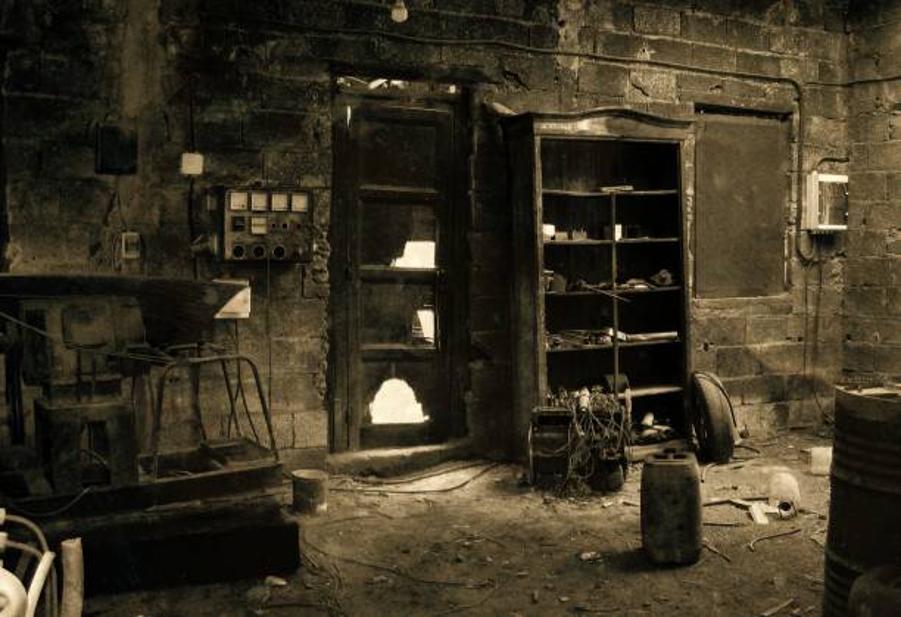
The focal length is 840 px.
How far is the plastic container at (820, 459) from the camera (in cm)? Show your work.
Opposite edges: (820, 446), (820, 475)
Physical span ≈ 17.7 cm
Apparent span = 475 - 446 = 29 px
Depth = focal length × physical span / apparent span = 840 × 17.7 / 29 = 512.7 cm
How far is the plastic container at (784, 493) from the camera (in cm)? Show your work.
Opposite edges: (784, 470), (784, 518)
Physical span ≈ 24.7 cm
Apparent span = 518 - 470 = 48 px
Depth = focal length × physical span / apparent span = 840 × 24.7 / 48 = 432.2 cm
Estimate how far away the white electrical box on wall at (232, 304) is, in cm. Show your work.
Opposite edges: (232, 279), (232, 319)
Physical span ≈ 21.9 cm
Apparent span = 319 - 279 = 40 px
Depth = focal length × physical span / apparent span = 840 × 21.9 / 40 = 459.9 cm
